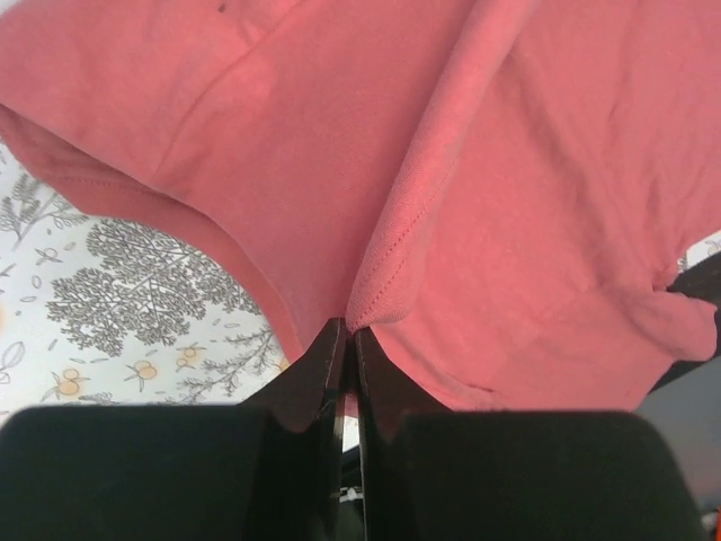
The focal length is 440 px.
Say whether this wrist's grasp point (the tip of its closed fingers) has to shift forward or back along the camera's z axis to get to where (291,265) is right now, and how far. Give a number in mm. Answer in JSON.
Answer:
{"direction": "forward", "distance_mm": 60}

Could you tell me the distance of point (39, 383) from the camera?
26.9cm

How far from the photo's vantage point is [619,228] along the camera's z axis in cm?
30.0

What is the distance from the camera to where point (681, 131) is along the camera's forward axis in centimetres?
29.0

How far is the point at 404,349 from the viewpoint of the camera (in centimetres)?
30.2

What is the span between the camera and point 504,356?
34.2 cm

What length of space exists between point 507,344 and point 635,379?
0.502 feet

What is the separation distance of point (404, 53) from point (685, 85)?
0.203 metres

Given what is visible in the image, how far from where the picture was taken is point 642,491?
2.9cm

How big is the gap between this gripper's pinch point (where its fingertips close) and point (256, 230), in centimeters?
8.8

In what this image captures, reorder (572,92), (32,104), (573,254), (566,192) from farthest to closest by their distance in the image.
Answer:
(573,254) → (566,192) → (572,92) → (32,104)

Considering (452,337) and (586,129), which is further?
(452,337)

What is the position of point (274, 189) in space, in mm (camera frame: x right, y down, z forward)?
(-37, -40, 209)

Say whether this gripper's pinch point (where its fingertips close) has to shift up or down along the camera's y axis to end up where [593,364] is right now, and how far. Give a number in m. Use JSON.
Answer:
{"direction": "down", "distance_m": 0.058}

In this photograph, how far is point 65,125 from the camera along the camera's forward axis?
186 mm

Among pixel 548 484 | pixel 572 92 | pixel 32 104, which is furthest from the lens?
pixel 572 92

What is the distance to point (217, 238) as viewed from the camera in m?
0.242

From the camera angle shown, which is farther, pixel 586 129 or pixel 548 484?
pixel 586 129

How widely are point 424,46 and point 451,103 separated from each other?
0.036 metres

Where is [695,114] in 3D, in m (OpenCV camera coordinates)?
(0.226, -0.105, 0.287)

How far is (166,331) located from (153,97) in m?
0.142

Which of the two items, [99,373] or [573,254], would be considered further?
[573,254]

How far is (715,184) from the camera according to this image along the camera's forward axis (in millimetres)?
317

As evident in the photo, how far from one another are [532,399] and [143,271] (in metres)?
0.316

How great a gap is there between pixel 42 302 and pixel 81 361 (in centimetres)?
4.4

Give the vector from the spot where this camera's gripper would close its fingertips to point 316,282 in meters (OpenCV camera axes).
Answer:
(-0.015, -0.014, 0.059)

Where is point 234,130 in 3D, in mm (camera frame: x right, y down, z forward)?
(-55, -68, 206)
